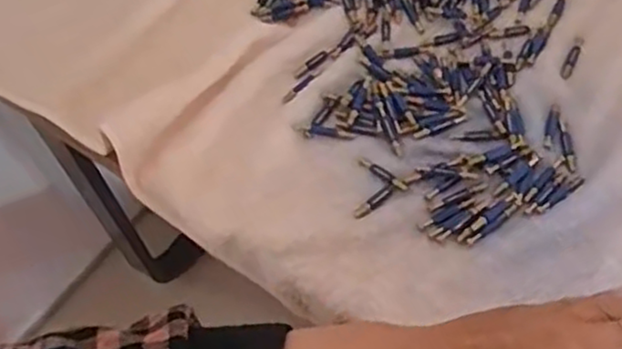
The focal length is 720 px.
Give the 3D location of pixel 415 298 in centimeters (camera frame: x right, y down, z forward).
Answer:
(6.2, 7.4, 41.9)

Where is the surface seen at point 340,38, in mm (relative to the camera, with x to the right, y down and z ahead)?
(23, -99, 528)

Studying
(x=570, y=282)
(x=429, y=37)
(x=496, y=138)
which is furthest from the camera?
(x=429, y=37)

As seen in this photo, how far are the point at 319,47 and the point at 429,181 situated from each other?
13.7 cm

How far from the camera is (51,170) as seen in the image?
3.323 feet

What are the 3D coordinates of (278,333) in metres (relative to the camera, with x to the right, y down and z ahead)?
(-0.016, 0.084, 0.380)

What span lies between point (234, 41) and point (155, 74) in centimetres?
6.1

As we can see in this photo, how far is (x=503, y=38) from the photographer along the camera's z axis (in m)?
0.520

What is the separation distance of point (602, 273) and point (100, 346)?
0.928 feet

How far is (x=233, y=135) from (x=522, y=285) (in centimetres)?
21.2

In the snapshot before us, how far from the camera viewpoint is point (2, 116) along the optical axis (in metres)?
0.907

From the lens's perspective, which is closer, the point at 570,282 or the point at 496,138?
the point at 570,282

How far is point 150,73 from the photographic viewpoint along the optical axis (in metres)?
0.520

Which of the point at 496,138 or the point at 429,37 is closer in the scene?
the point at 496,138

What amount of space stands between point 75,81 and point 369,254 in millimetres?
249

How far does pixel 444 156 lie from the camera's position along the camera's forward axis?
46.4 cm

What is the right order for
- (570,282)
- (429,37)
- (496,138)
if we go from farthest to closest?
1. (429,37)
2. (496,138)
3. (570,282)

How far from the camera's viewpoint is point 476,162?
0.455 metres

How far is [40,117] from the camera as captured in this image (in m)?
0.518

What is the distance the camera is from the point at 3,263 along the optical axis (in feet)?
3.555

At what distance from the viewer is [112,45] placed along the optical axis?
0.546 metres

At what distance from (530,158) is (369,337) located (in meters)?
0.170
